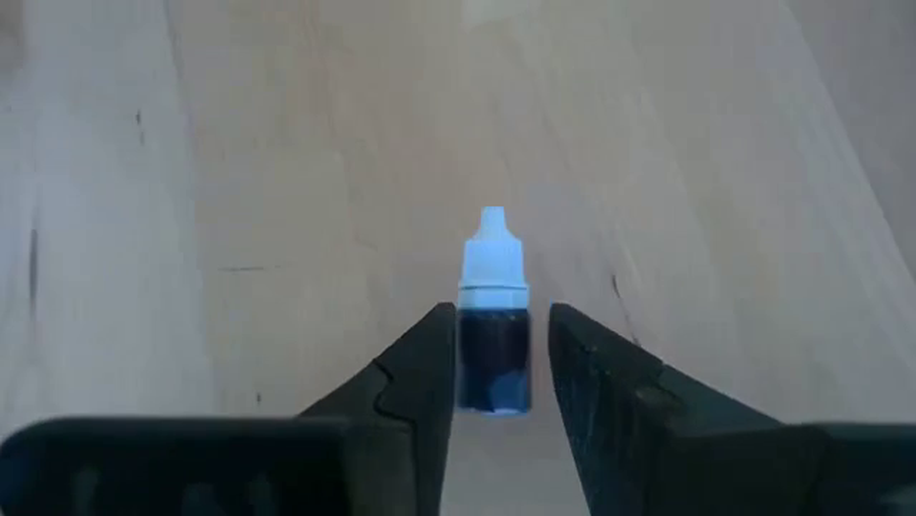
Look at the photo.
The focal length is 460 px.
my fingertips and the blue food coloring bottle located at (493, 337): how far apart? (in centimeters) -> 0.5
